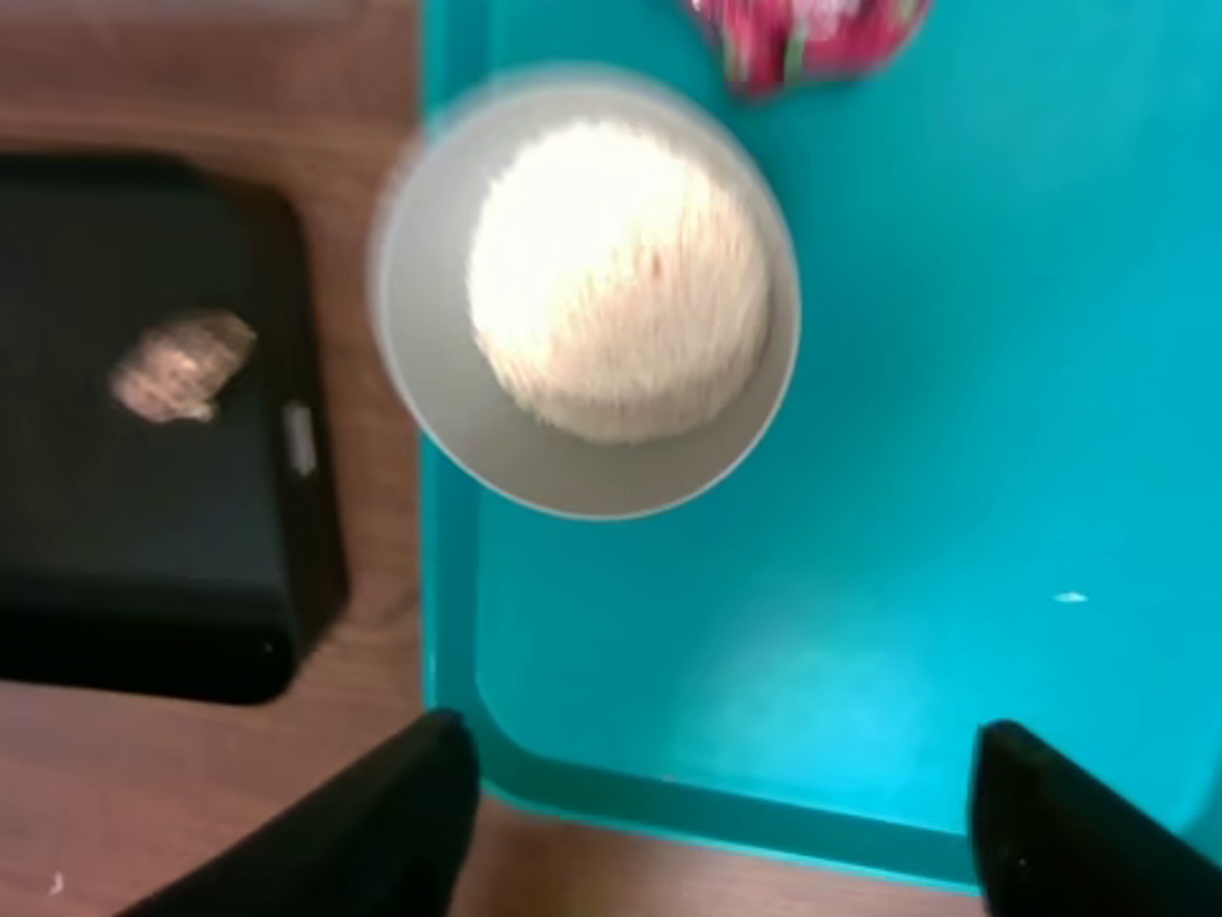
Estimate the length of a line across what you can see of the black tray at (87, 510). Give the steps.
Real size ≈ 18.9 cm
Edges: (127, 156), (127, 691)
Size in pixels = 691 - 156 = 535 px
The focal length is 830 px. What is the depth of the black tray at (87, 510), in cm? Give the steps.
Distance = focal length · real size / size in pixels = 830 · 18.9 / 535 = 29.3 cm
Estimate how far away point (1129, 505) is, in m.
0.26
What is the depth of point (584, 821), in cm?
31.5
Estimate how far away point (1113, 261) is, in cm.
24.0
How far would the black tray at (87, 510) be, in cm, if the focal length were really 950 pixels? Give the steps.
Distance = focal length · real size / size in pixels = 950 · 18.9 / 535 = 33.6 cm
